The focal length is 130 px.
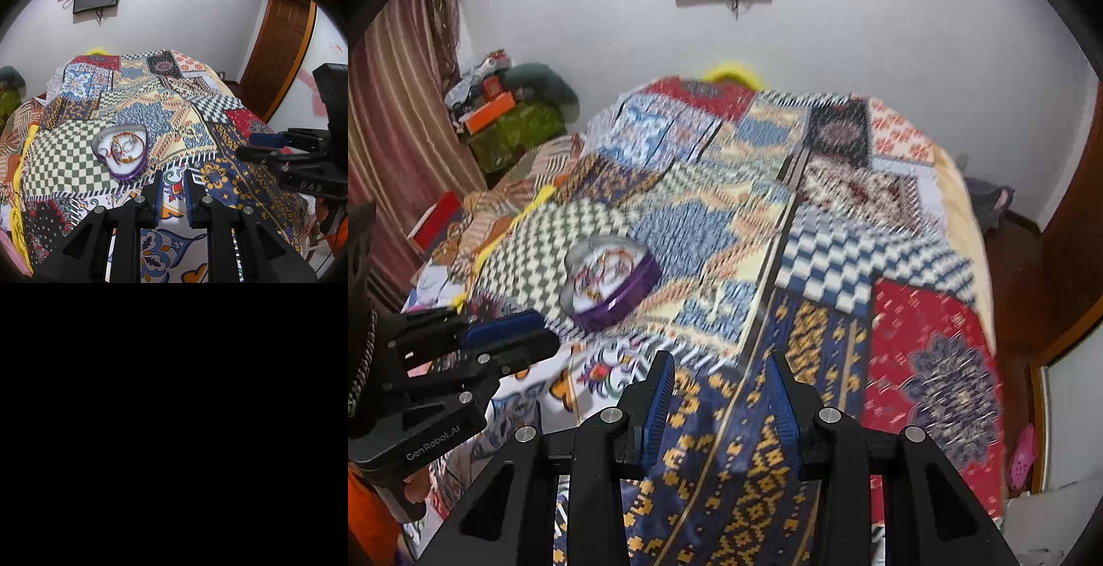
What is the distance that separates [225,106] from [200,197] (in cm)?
31.3

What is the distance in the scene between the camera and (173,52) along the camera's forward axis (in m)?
0.625

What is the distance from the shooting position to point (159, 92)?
1.094 ft

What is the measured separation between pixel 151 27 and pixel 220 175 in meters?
1.388

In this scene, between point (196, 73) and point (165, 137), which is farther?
point (196, 73)

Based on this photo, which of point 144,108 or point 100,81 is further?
point 100,81

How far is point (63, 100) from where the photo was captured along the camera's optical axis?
0.947 feet

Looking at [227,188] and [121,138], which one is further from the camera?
[121,138]

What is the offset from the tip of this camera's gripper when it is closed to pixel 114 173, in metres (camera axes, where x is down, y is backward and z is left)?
(0.011, -0.037, 0.083)

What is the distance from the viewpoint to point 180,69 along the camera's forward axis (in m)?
0.572

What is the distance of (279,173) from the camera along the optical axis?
8.2 cm

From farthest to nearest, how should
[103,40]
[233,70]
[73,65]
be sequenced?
1. [233,70]
2. [103,40]
3. [73,65]

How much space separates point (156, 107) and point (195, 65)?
44.6 cm

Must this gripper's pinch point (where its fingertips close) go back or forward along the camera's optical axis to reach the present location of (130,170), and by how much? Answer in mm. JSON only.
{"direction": "forward", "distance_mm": 44}

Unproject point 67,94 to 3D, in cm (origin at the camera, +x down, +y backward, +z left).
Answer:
(-14.5, -30.5, 34.2)

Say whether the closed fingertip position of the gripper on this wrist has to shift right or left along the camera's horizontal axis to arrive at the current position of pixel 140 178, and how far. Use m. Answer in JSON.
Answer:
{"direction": "left", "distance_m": 0.052}

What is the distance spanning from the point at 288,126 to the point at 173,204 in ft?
4.094

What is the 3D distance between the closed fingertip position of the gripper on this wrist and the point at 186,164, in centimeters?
5.6

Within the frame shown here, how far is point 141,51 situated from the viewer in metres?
1.108

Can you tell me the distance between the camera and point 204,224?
64mm

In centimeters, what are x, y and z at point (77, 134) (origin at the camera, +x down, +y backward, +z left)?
(-1.1, -22.4, 20.1)

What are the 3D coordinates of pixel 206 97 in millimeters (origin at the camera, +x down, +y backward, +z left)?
(-120, -354, -89)

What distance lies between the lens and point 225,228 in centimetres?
5.3

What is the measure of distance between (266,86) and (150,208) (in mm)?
1996

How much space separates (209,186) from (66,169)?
239 millimetres

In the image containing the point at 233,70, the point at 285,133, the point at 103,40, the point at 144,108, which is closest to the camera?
the point at 285,133

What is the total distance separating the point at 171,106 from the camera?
297 mm
